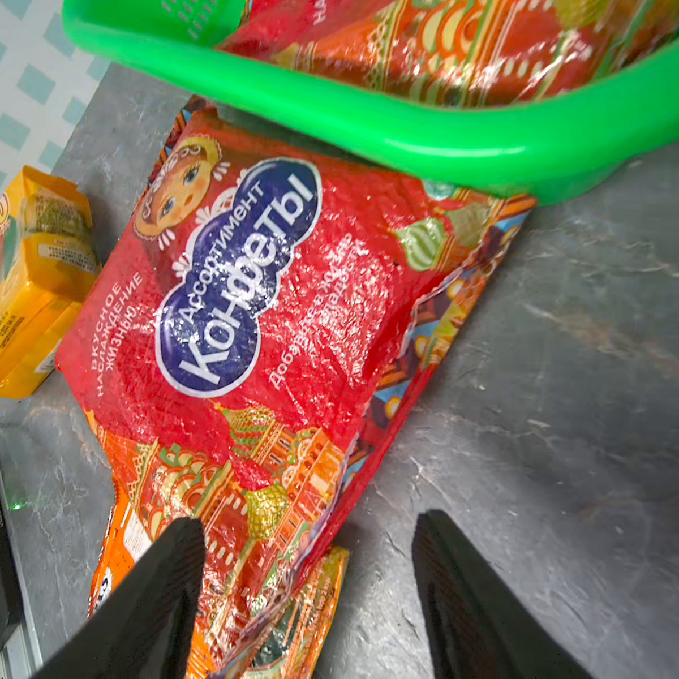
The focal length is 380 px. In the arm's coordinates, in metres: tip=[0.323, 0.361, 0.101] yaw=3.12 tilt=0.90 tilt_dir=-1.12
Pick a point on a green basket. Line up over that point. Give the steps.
Green basket: at (548, 147)
Spot straight below the gripper: (408, 512)
Gap right in the image ≈ 0.064 m
Gap up in the image ≈ 0.082 m
Image right, in the arm's axes = (cos(yaw), sin(yaw)) = (cos(3.12), sin(3.12)) = (-1.000, 0.022)
Image up, in the arm's axes = (-sin(yaw), cos(yaw)) = (-0.022, -1.000)
Move = gap right * image right + gap up * image up = 0.064 * (-1.000, 0.022) + 0.082 * (-0.022, -1.000) = (-0.066, -0.081) m
Goal = tip + move = (0.323, 0.361) + (-0.066, -0.081) = (0.257, 0.280) m
Length of the move = sqrt((-0.066)^2 + (-0.081)^2) = 0.104 m
Lined up already (within 0.02 m)? 0.104 >= 0.02, so no
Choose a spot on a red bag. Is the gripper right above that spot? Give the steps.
Red bag: at (284, 295)
Spot straight below the gripper: (408, 512)
Gap right in the image ≈ -0.034 m
Gap up in the image ≈ 0.083 m
Image right, in the arm's axes = (cos(yaw), sin(yaw)) = (cos(3.12), sin(3.12)) = (-1.000, 0.022)
Image up, in the arm's axes = (-sin(yaw), cos(yaw)) = (-0.022, -1.000)
Move = gap right * image right + gap up * image up = -0.034 * (-1.000, 0.022) + 0.083 * (-0.022, -1.000) = (0.032, -0.084) m
Goal = tip + move = (0.323, 0.361) + (0.032, -0.084) = (0.355, 0.277) m
Length of the move = sqrt(0.032^2 + (-0.084)^2) = 0.090 m
Lined up (within 0.02 m)? 0.090 >= 0.02, so no
